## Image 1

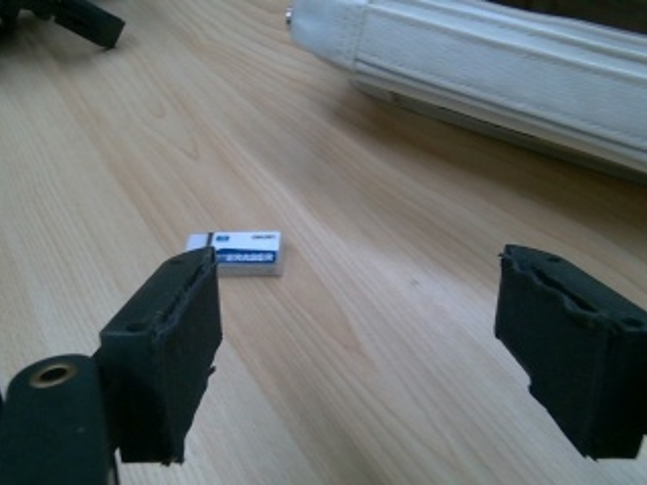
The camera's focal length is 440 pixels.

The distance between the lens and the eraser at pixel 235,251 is 19.1 cm.
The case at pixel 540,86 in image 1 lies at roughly 14.9 cm from the camera.
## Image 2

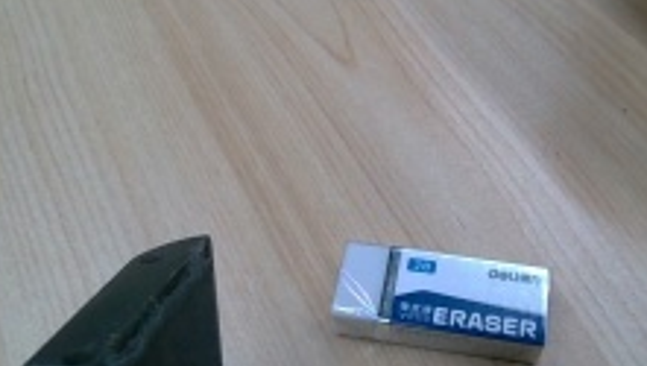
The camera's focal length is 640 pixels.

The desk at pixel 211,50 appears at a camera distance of 18.7 cm.
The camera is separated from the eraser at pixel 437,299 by 12.3 cm.
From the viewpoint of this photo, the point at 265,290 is 14.1 cm away.
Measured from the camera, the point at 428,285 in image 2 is 12.5 cm away.
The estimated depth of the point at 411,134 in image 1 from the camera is 24.3 cm.
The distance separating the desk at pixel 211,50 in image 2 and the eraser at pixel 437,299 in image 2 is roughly 10.2 cm.
